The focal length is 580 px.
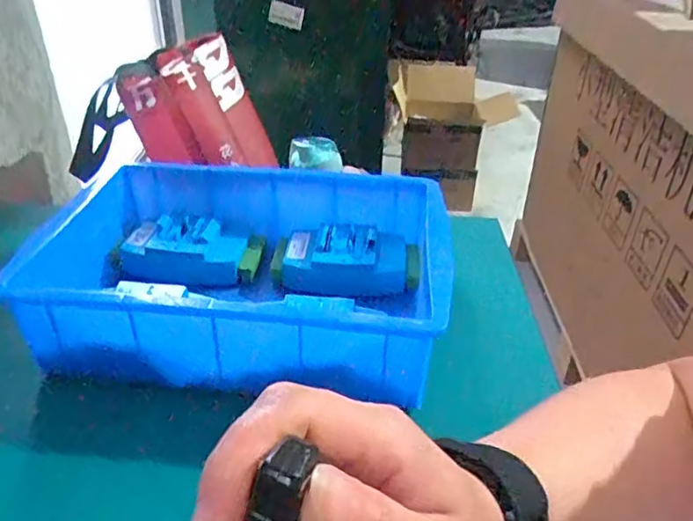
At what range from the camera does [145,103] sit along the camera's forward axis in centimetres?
55.5

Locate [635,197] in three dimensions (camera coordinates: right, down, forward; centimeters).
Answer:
(61.4, -13.4, 123.4)

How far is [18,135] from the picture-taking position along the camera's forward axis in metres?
0.865

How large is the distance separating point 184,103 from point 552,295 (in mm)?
1135

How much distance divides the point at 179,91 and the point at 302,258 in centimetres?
21.6

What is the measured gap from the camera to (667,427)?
31.6cm

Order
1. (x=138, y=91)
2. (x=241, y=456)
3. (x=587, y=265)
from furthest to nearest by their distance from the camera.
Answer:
(x=587, y=265), (x=138, y=91), (x=241, y=456)

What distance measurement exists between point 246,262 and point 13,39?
65.6cm

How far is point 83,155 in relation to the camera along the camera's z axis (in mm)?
707

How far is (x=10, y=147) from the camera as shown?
33.12 inches

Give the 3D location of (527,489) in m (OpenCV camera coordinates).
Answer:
(0.075, 0.095, 0.240)

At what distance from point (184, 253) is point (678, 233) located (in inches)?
37.25

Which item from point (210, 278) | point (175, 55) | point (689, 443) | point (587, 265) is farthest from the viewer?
point (587, 265)

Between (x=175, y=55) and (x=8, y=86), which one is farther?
(x=8, y=86)

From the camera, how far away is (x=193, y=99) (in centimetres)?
57.0

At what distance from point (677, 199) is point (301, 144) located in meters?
0.821

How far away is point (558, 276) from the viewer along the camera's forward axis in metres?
1.411

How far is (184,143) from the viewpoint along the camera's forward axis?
1.901 feet

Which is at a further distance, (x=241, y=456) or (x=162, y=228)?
(x=162, y=228)

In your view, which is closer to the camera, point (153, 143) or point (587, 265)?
point (153, 143)

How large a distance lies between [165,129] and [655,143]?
1.071m

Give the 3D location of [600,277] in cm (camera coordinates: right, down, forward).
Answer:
(60.4, 4.1, 138.3)

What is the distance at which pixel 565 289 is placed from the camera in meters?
1.429
